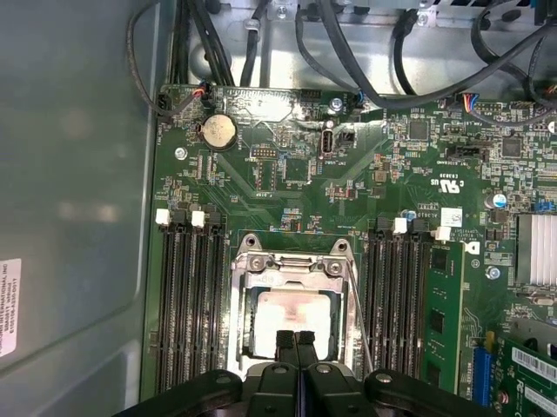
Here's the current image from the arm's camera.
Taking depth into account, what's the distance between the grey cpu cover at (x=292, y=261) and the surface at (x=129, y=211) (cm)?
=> 9.7 cm
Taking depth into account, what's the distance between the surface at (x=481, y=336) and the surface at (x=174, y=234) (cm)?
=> 19.6 cm
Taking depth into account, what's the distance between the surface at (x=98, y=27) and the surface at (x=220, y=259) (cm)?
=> 13.2 cm
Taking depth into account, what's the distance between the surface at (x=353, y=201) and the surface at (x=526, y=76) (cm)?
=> 12.9 cm
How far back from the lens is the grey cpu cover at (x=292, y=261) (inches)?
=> 8.1 in
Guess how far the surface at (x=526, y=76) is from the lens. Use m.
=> 0.207 m
